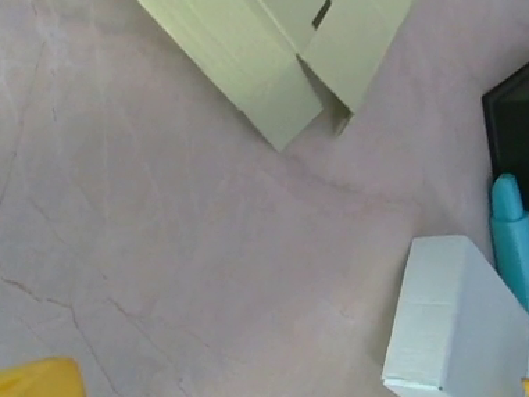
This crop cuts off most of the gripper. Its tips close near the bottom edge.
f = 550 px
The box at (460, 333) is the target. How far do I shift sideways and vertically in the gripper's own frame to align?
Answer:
To line the gripper up with the box at (460, 333) in its own frame, it should move 0.097 m right and 0.163 m down.
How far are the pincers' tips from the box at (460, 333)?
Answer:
Distance from the claw tips to the box at (460, 333) is estimated at 0.274 m.
